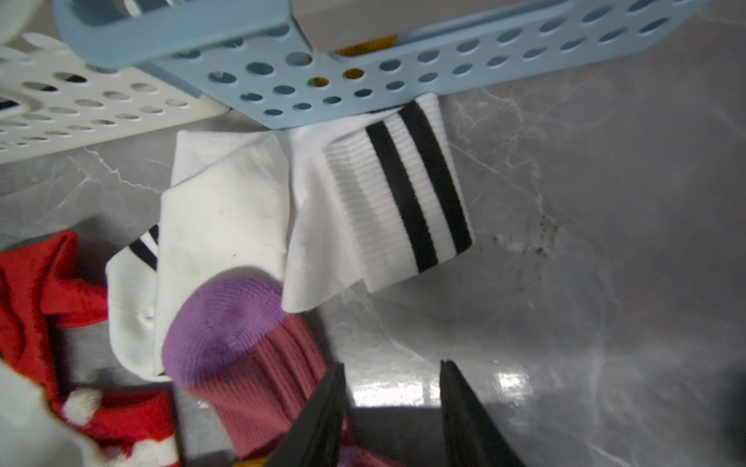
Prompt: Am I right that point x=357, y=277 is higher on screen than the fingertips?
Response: Yes.

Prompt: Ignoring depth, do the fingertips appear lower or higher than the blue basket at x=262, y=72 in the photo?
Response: In the photo, the fingertips appear lower than the blue basket at x=262, y=72.

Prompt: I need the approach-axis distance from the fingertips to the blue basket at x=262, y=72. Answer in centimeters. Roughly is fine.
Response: Roughly 4 cm.

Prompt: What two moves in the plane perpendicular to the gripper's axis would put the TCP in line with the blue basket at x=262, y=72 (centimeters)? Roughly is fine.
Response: The gripper should go 4 cm left and 9 cm up.

